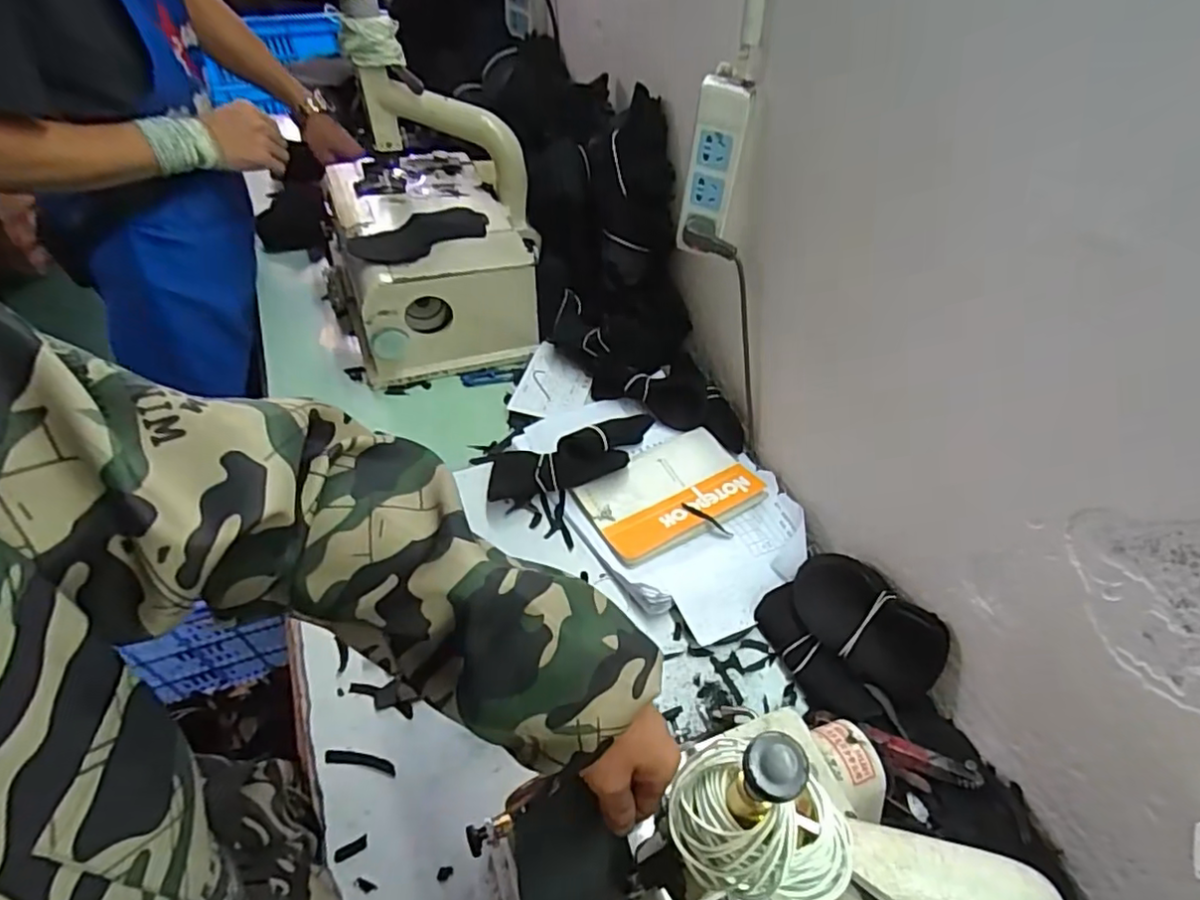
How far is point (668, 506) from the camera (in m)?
0.742
